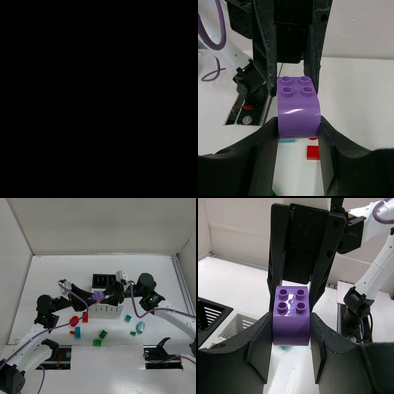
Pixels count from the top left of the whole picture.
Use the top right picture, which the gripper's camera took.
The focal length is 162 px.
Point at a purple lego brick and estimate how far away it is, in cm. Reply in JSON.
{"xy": [298, 108], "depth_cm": 12.2}
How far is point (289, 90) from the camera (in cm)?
13.4
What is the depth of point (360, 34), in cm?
63.7
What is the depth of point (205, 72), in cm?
67.2
